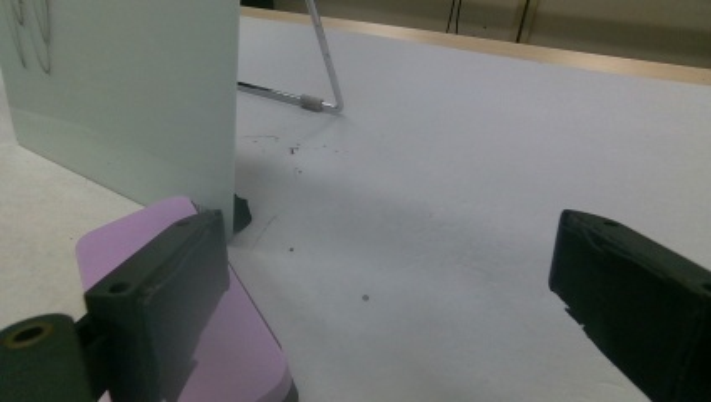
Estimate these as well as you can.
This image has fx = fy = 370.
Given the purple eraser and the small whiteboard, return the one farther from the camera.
the small whiteboard
